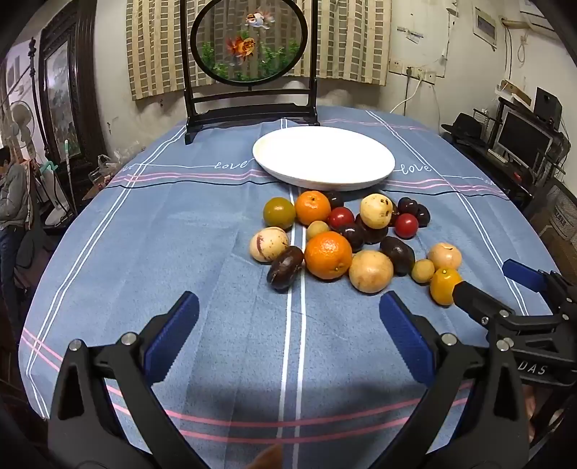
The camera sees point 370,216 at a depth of 22.4 centimetres.
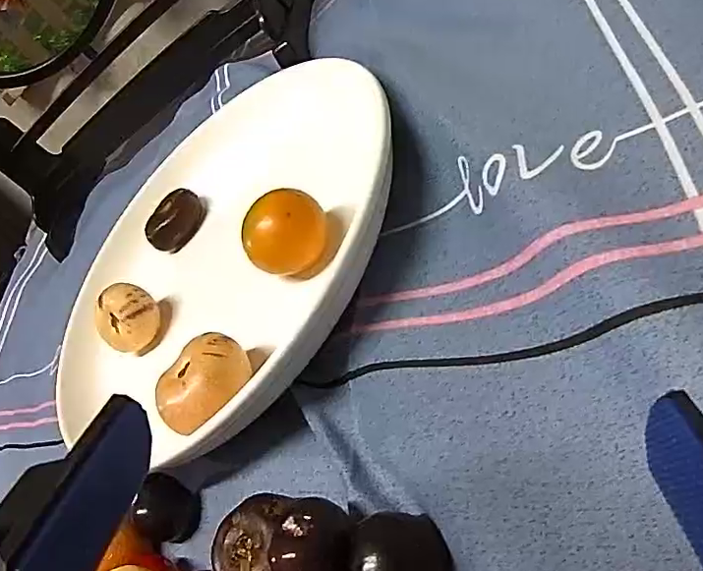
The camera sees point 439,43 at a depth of 29.7 centimetres.
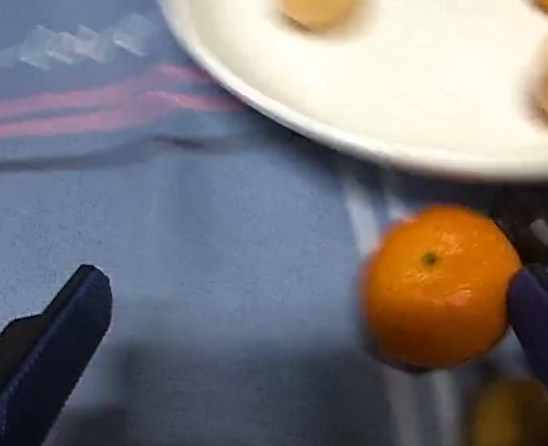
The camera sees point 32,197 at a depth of 16.5 centimetres.
